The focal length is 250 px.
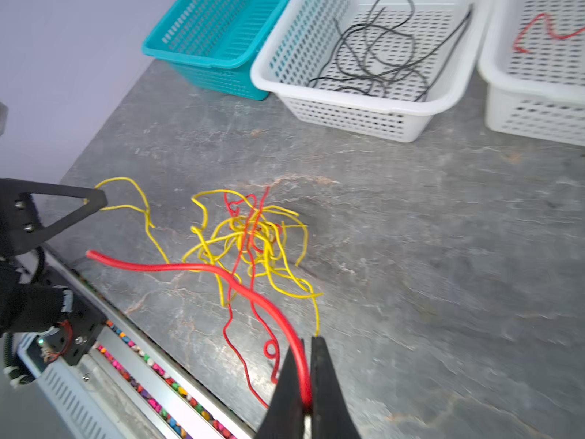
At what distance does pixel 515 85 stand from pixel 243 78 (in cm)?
35.5

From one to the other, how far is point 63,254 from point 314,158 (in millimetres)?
496

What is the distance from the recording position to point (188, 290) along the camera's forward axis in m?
0.372

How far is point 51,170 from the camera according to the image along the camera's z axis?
0.588m

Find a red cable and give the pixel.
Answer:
[194, 268]

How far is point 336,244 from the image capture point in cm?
32.4

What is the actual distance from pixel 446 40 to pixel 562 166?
0.240 meters

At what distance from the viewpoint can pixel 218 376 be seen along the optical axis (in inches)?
12.43

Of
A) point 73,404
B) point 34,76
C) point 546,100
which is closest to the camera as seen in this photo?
point 546,100

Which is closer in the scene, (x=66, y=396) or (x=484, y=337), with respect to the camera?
(x=484, y=337)

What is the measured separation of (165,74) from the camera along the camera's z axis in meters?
0.603

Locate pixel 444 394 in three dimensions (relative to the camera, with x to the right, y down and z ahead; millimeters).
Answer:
(151, 161, 240)

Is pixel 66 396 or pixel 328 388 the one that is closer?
pixel 328 388

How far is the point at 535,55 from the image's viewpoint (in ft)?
1.045

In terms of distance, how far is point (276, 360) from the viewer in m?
0.081

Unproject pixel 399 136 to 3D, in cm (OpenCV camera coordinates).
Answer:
(14.6, -10.6, 32.1)

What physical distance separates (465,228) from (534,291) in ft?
0.277

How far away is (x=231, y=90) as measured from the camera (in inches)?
18.39
